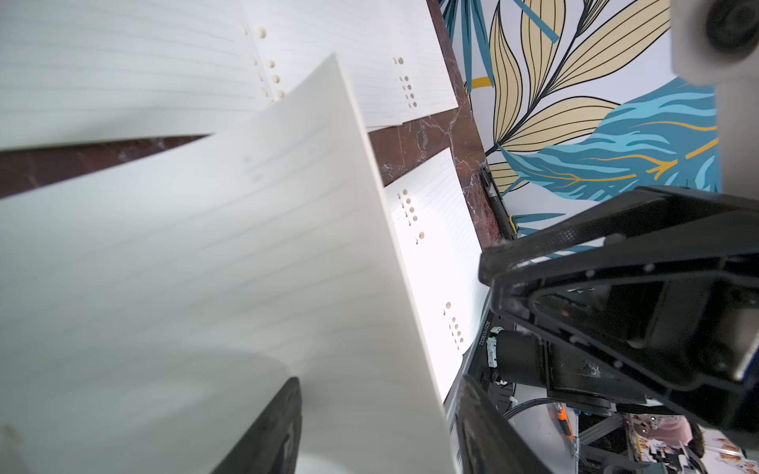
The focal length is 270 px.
how far is the notebook @ (112, 70) away from the gripper tips
No need to be exact. Distance is 0.17 meters.
